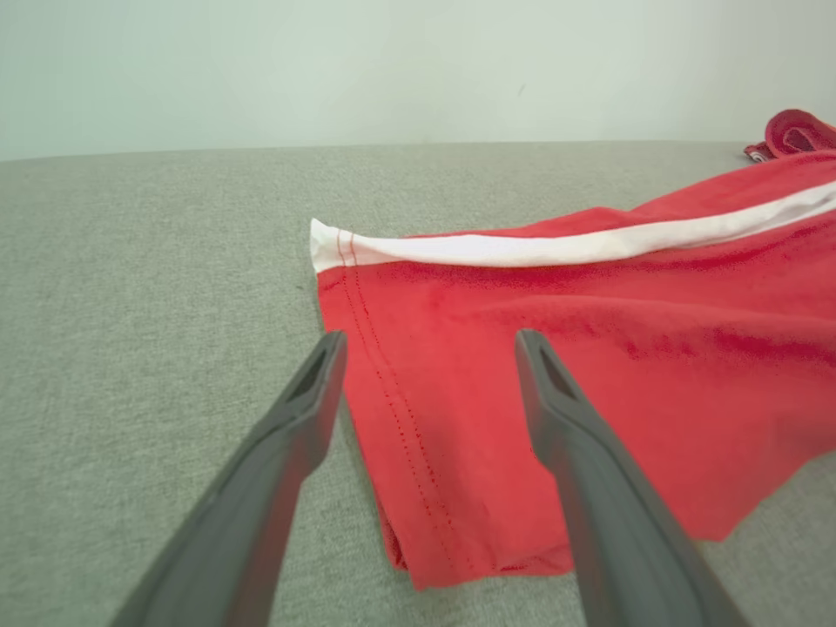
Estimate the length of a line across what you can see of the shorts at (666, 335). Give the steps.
Physical size ≈ 14.6 cm
Edge pixels: (636, 207), (714, 540)
Apparent size = √((714 - 636)² + (540 - 207)²) = 342 px
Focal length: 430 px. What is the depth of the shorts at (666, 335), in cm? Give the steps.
Distance = focal length · physical size / apparent size = 430 · 14.6 / 342 = 18.4 cm
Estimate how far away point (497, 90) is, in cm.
49.3
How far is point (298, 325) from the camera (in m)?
0.176
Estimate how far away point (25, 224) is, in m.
0.208
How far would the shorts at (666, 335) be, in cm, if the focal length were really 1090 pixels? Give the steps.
Distance = focal length · physical size / apparent size = 1090 · 14.6 / 342 = 46.5 cm
